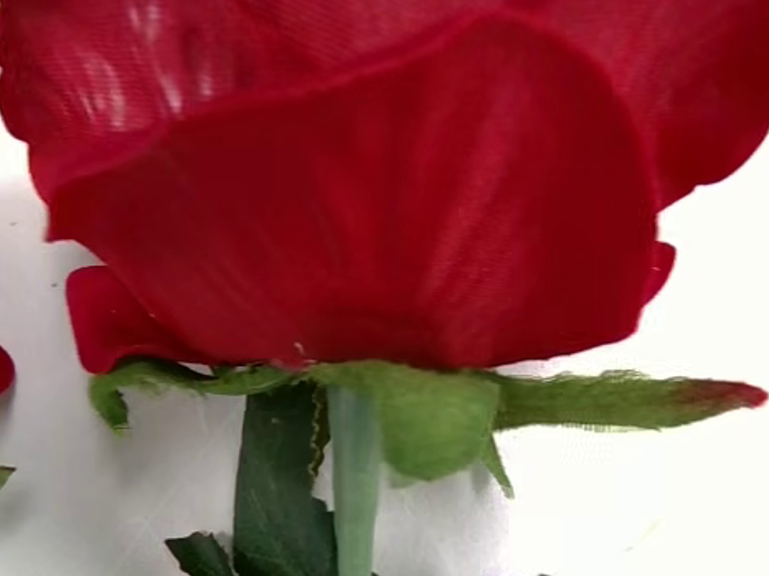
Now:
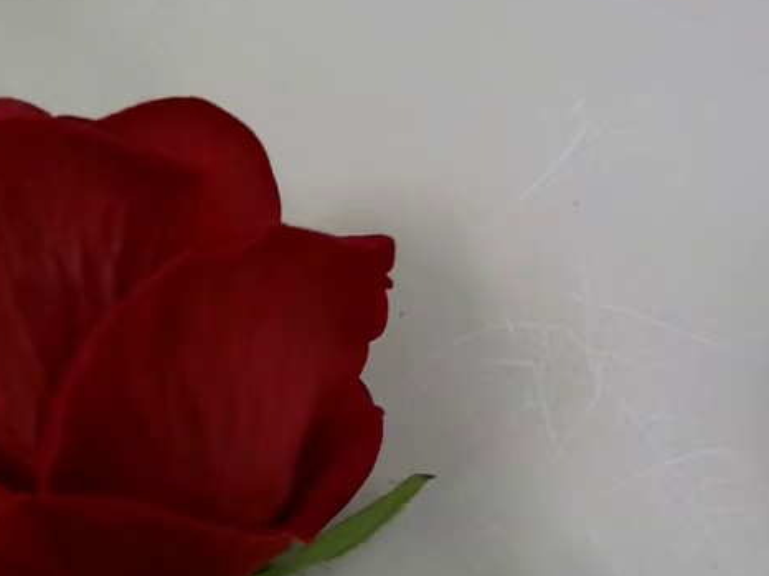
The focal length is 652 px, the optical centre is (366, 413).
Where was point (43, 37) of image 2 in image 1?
out of view
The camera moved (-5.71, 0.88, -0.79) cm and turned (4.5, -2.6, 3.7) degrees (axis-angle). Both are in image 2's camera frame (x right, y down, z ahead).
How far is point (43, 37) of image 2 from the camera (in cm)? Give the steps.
Same point in image 1: out of view, so can't triangulate
Depth by eye ≈ 13.5 cm
